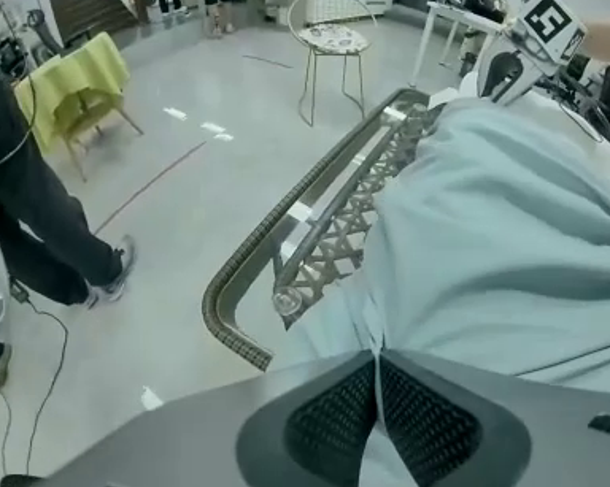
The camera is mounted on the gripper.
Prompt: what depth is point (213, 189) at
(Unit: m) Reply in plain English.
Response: Measured from the camera, point (213, 189) is 1.26 metres away.

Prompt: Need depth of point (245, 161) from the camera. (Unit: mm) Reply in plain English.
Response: Point (245, 161) appears at a camera distance of 1355 millimetres.

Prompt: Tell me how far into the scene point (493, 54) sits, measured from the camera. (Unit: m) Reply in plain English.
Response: The distance from the camera to point (493, 54) is 0.23 metres.

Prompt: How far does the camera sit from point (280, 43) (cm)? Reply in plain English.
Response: Point (280, 43) sits 245 centimetres from the camera.

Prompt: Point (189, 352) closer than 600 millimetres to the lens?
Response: No

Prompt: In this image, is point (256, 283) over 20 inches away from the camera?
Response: No

